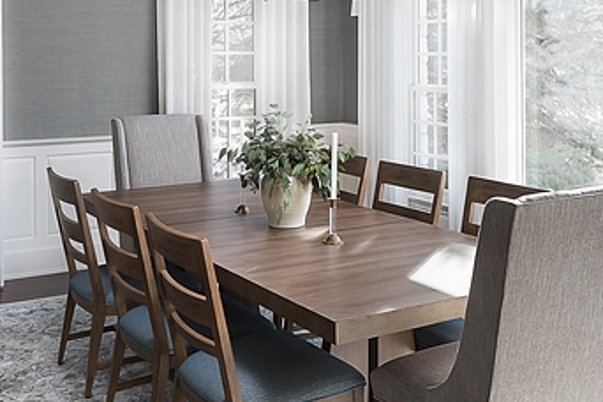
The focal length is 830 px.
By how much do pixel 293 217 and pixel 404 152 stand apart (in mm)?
2660

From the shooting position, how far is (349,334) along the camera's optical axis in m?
2.23

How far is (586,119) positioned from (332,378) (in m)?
2.86

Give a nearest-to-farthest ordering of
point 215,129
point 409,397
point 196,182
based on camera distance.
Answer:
point 409,397
point 196,182
point 215,129

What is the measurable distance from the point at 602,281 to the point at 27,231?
3956mm

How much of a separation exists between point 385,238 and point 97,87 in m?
2.88

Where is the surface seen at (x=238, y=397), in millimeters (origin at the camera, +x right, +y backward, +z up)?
(-177, -2377, -548)

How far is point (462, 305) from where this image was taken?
96.1 inches

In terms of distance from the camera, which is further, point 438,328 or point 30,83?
point 30,83

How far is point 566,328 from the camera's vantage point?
2.23 meters

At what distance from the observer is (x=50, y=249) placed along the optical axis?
5.38 metres

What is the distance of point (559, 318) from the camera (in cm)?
220

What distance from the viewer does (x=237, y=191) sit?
4189 mm

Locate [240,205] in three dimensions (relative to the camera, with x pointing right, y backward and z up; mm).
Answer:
(-276, -3754, -18)

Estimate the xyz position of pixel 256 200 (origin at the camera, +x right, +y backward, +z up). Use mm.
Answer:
(-215, -3944, 7)

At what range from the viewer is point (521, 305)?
6.84ft

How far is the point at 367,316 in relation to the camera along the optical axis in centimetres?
225

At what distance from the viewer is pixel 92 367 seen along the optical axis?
3.43 m

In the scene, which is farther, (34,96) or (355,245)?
(34,96)

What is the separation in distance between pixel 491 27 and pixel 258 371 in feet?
10.2

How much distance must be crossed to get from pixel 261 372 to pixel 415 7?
150 inches

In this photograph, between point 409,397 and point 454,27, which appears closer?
point 409,397

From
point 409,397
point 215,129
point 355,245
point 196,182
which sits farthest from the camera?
point 215,129
